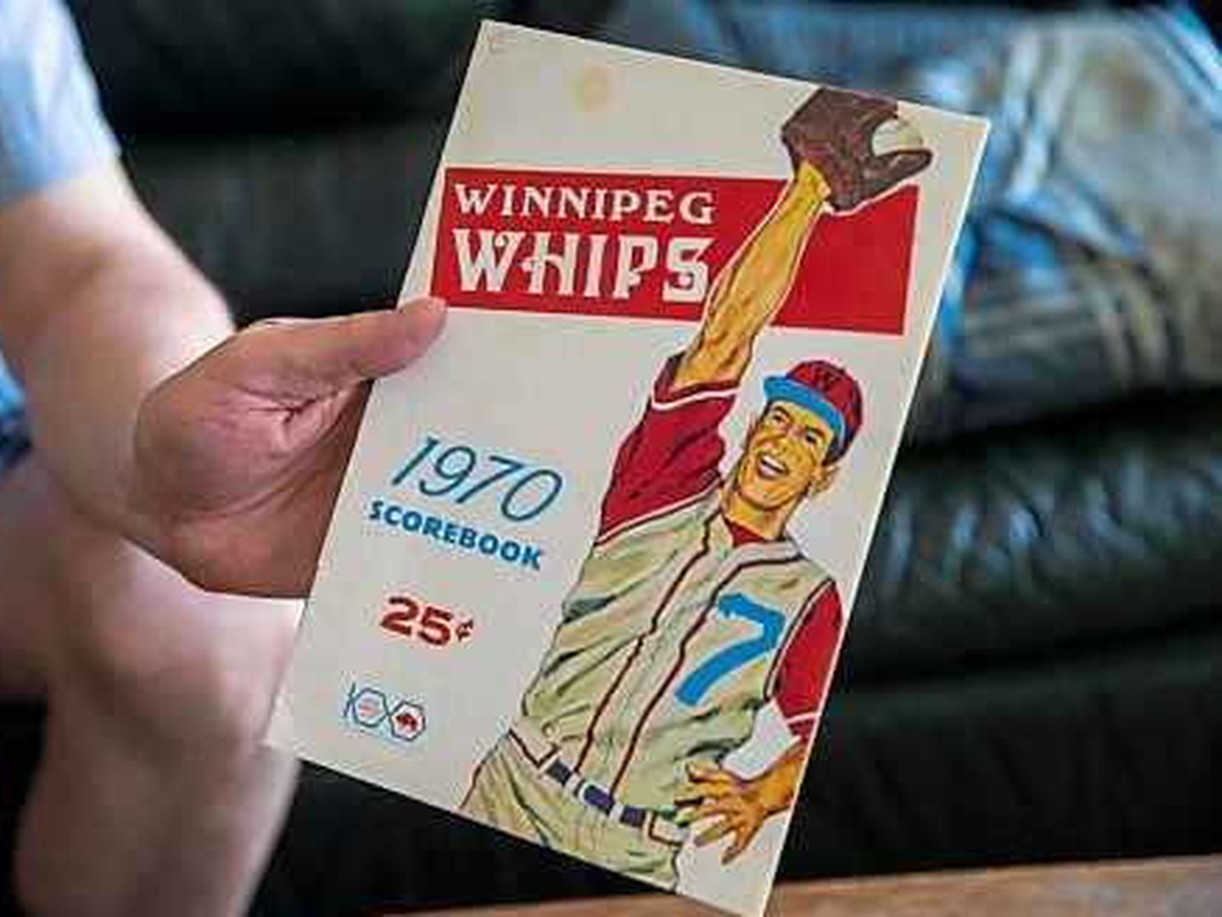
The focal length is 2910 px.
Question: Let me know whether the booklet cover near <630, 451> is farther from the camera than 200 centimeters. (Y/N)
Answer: N.

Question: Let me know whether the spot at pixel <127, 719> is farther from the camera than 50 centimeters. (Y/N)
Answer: Y.

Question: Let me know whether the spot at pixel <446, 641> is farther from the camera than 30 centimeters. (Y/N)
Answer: Y.

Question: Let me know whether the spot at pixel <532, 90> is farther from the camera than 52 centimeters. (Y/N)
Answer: Y.

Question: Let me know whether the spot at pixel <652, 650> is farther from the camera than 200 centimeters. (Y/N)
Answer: N.

